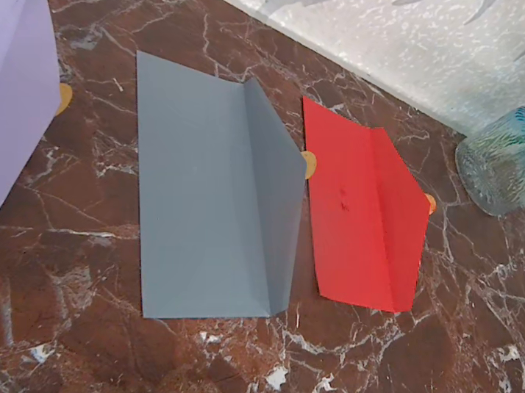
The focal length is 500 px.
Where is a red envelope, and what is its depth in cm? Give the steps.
Location: (370, 208)
Endpoints: (364, 126), (376, 308)
Span in the image = √((376 - 364)² + (308 - 126)²) = 182 px
Actual span ≈ 21.7 cm
Distance = focal length × actual span / span in the image = 500 × 21.7 / 182 = 59.6 cm
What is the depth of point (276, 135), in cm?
45.9
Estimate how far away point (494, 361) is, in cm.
60.8
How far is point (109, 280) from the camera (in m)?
0.34
